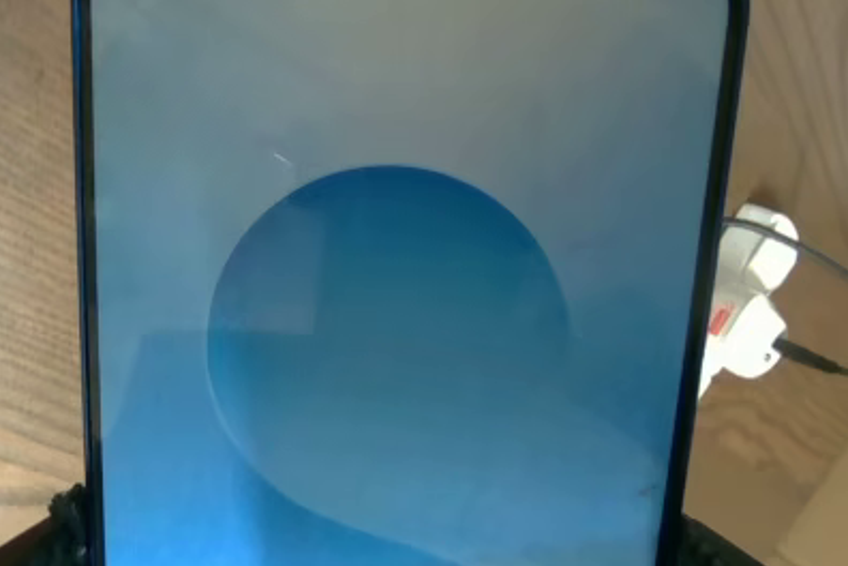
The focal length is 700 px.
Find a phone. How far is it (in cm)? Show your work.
Location: (407, 108)
Edges: (82, 308), (705, 308)
Apparent span = 705 − 82 = 623 px
Physical span ≈ 7.5 cm
Depth = focal length × physical span ÷ apparent span = 700 × 7.5 ÷ 623 = 8.4 cm
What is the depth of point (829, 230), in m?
0.552
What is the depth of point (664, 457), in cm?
8.5
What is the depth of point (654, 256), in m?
0.080
